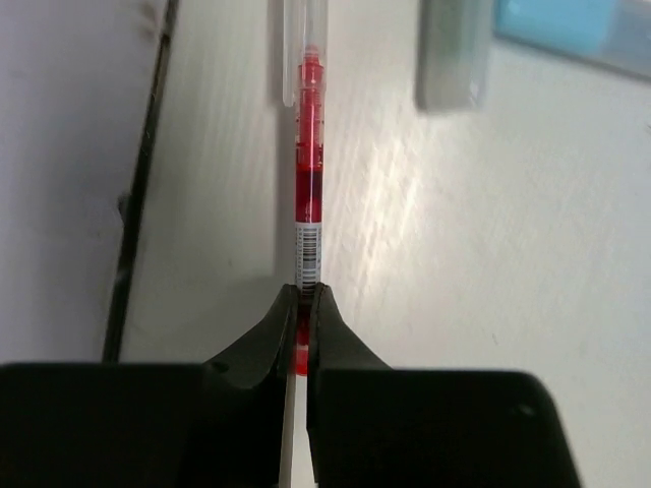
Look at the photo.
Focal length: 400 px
Question: Which of the point at (70, 121) and the point at (580, 300) is at the front, depth-wise? Format: JSON
Answer: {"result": "point at (70, 121)"}

Question: How far is the point at (193, 18) from where the picture was taken in centimeters? Format: JSON
Answer: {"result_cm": 14.0}

Question: From this vantage point, how far off is the point at (623, 202) in centimeters? Format: JSON
Answer: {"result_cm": 17.8}

Question: For this image, determine the depth of the point at (177, 357). Report lengths in centimeters. Format: JSON
Answer: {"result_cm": 16.5}

Question: Could you work out the distance between the point at (193, 18) and the point at (177, 357) in centimeters? Format: JSON
Answer: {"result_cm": 13.0}

Question: Find out if the point at (136, 63) is farther than 7 cm from the camera
Format: JSON
Answer: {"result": true}

Question: how far the point at (623, 202) from the point at (70, 121)
Report lengths in centimeters. Format: JSON
Answer: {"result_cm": 22.8}

